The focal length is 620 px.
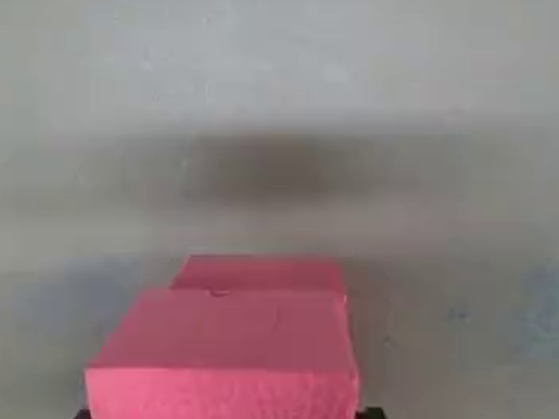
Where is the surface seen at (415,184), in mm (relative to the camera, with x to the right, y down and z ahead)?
(56, -10, 258)

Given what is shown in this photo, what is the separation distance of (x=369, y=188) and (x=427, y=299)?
0.182 ft

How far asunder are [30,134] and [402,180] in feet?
0.509

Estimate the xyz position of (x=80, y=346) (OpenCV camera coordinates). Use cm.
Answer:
(-8.9, 6.1, 26.9)

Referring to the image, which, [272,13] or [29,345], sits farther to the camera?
[29,345]

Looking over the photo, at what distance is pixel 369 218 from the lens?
10.24 inches

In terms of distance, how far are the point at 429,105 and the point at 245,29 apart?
0.264 ft

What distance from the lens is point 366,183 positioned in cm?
25.8

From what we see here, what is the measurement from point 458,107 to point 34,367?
21.5cm

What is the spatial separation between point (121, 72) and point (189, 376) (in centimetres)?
16.7

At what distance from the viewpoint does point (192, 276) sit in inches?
9.53

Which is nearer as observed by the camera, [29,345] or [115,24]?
[115,24]

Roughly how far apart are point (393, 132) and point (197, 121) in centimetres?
8.0

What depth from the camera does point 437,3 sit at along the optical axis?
246 mm

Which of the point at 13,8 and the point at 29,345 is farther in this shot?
the point at 29,345

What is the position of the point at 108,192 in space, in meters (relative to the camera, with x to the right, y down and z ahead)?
(-0.072, -0.007, 0.258)

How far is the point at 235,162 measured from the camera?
0.840 feet

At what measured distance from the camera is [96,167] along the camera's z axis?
25.6 cm

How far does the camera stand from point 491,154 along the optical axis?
25.6 centimetres

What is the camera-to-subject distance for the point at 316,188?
0.846 ft

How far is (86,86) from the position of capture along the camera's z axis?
25.1cm
